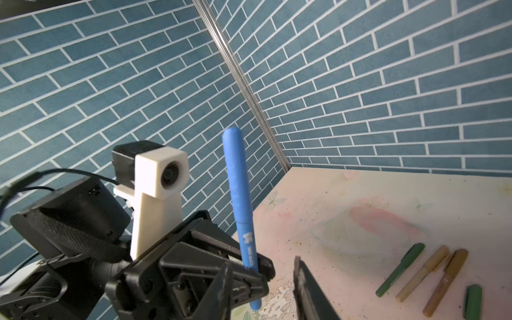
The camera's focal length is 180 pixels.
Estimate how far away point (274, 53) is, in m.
0.611
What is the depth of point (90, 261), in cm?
17.0
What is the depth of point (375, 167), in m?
0.612
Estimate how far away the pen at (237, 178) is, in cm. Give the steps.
True size ≈ 9.1 cm
Opposite edges: (231, 127), (250, 268)
Size in the image = √((250 - 231)² + (268 - 127)²) = 142 px
Distance = focal length · true size / size in the image = 180 · 9.1 / 142 = 11.5 cm
